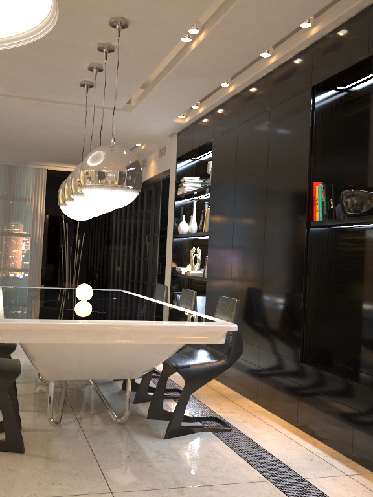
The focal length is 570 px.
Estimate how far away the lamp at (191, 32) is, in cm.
402.9
